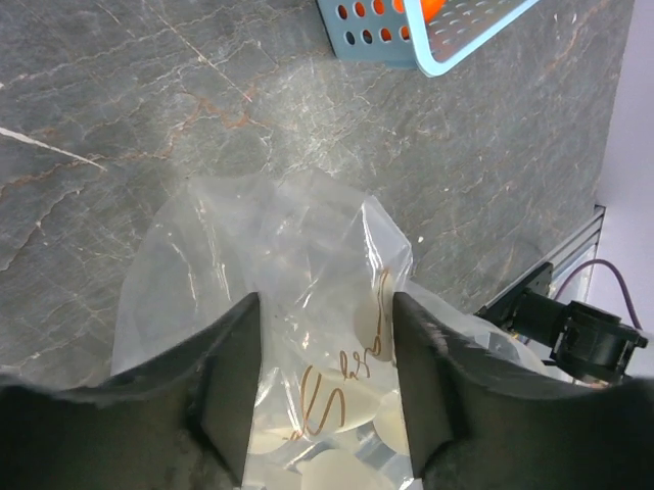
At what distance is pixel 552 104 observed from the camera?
1.566ft

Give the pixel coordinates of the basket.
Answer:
[429, 47]

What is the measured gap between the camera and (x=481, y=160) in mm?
413

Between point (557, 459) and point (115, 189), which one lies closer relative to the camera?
point (557, 459)

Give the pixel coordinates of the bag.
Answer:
(276,245)

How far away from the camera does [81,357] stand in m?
0.216

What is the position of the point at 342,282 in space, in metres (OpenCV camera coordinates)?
(0.003, 0.013, 0.139)

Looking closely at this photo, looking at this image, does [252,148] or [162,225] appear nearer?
[162,225]

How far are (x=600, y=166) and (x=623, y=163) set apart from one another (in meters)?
0.043

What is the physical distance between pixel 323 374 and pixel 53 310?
151 millimetres

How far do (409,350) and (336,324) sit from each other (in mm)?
35

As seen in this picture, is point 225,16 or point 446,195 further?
point 446,195

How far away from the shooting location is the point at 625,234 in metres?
0.709

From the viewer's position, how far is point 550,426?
0.046 metres

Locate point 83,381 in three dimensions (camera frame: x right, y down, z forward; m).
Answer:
(-0.139, 0.076, 0.220)

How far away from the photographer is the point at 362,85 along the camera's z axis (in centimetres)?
28.4

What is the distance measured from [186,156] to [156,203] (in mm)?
30

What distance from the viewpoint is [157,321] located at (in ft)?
0.771

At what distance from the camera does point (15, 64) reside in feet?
0.539
